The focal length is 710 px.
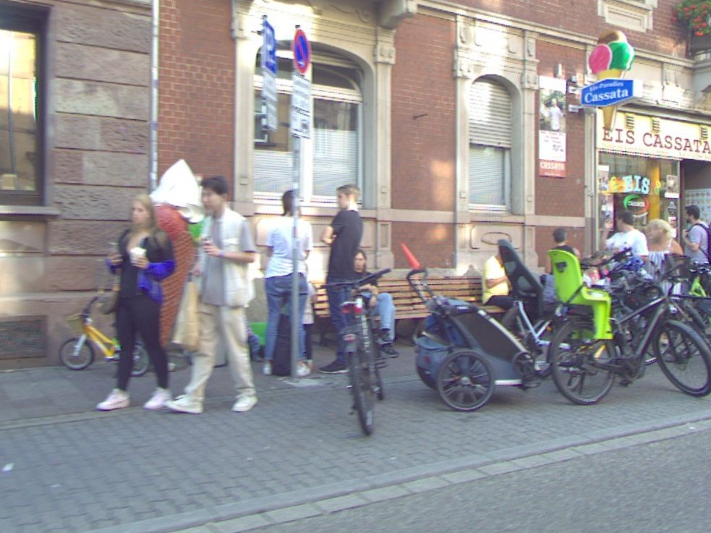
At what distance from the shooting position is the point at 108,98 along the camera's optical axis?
716cm

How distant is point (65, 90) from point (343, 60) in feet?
12.6

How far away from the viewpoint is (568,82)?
11.7m

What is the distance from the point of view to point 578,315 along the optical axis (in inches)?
258

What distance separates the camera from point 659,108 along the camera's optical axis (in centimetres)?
1310

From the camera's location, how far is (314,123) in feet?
30.2

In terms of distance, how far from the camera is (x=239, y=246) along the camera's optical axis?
5.54m

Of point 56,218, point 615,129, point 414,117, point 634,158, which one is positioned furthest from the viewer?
point 634,158

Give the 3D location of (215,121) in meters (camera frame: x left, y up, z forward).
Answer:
(1.62, 1.61, 8.07)

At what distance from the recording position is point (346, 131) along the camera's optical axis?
31.5 ft

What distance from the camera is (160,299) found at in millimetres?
5656

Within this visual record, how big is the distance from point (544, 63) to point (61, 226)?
26.0ft

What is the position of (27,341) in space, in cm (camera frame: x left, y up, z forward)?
(325, -72, 681)

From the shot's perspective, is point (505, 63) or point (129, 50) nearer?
point (129, 50)

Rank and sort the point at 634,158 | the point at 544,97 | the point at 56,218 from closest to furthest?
the point at 56,218, the point at 544,97, the point at 634,158

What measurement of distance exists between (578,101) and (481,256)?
11.2 feet

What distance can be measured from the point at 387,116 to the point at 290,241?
3536mm

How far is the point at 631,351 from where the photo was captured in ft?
24.0

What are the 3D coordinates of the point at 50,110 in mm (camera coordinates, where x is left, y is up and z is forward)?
(3066, 1501, 6815)

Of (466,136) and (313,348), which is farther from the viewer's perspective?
(466,136)

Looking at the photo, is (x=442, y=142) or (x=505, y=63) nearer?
(x=442, y=142)

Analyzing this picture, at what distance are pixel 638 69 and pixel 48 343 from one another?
10.8 metres

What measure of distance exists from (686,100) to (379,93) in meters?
7.28
